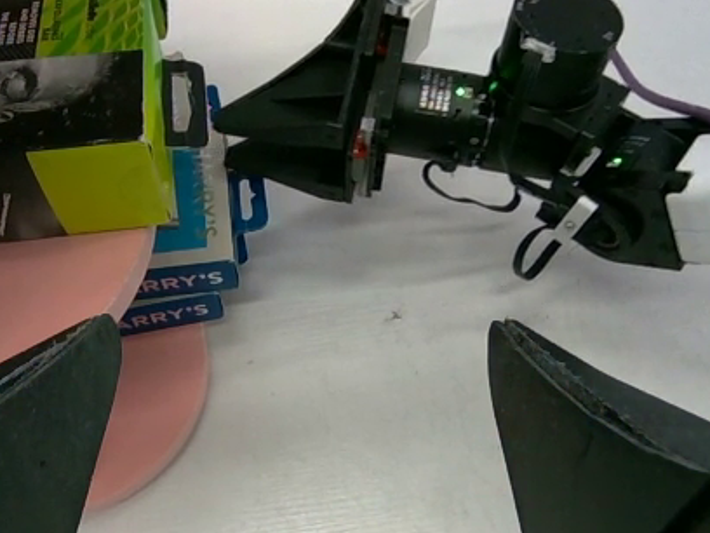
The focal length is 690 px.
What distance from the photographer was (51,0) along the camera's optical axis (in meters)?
0.285

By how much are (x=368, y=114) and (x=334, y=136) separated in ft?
0.077

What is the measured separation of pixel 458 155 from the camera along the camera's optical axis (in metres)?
0.408

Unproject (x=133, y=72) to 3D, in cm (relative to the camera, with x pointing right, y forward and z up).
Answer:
(-8.7, 26.4, 7.6)

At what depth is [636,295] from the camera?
1.680 feet

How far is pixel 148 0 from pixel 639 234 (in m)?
0.274

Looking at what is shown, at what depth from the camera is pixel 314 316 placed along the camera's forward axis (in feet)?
1.613

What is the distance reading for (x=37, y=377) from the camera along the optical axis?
0.105 metres

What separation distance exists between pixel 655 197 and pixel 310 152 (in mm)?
197

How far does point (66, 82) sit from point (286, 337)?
26.1 cm

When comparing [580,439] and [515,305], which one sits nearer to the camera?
[580,439]

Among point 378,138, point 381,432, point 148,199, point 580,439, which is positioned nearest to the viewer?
point 580,439

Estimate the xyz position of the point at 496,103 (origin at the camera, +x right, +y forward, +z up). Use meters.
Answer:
(0.078, 0.379, 0.090)

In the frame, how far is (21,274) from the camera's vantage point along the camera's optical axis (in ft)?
0.905

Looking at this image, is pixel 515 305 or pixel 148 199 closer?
pixel 148 199

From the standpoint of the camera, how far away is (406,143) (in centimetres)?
40.8

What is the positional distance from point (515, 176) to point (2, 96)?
28.1cm

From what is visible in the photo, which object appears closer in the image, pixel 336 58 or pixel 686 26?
pixel 336 58

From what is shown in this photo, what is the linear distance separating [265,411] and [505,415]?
0.334 metres

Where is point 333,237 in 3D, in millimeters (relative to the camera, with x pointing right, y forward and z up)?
(-17, 527, 22)

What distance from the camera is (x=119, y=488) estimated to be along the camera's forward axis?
1.313 feet

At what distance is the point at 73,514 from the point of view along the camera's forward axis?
4.82 inches

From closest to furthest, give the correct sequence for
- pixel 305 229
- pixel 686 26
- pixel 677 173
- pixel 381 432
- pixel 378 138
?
pixel 677 173, pixel 378 138, pixel 381 432, pixel 305 229, pixel 686 26
